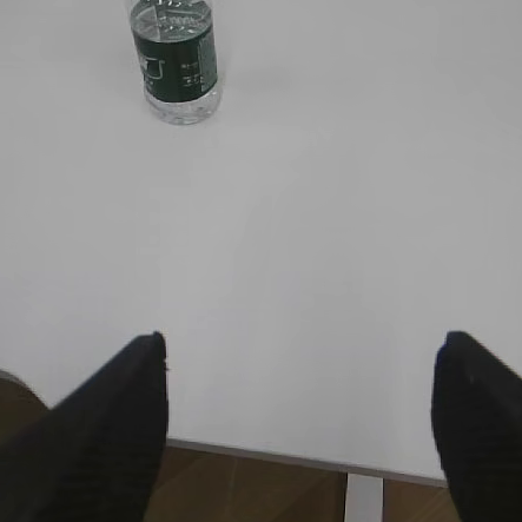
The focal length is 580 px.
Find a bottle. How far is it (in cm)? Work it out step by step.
Position in the image: (167, 1)
Opposite edges: (137, 49), (213, 40)
Span in the image = sqrt((213 - 137)**2 + (49 - 40)**2) = 77 px
Actual span ~ 5.4 cm
Depth = focal length * actual span / span in the image = 580 * 5.4 / 77 = 40.7 cm
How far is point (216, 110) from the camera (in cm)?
47.1
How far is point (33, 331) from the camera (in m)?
0.348
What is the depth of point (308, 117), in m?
0.476
